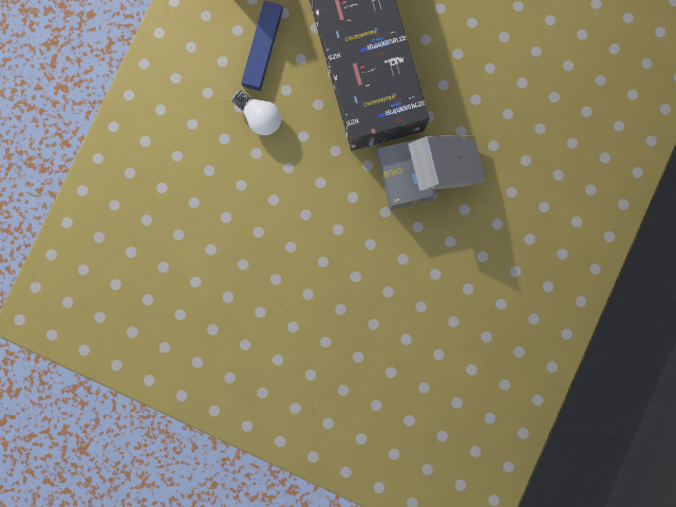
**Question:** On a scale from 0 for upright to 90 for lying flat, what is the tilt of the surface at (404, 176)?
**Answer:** around 90 deg

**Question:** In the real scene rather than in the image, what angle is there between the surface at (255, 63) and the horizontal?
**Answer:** around 0 deg

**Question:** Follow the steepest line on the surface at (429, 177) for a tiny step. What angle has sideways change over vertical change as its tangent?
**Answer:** around 45 deg

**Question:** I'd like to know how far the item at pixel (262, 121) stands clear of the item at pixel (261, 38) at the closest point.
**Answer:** around 0.8 cm

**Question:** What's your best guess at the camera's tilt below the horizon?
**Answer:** around 86 deg

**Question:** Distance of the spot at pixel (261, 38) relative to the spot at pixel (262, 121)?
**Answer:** around 9.4 cm

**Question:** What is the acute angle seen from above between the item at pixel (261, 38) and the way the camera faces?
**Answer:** around 14 deg

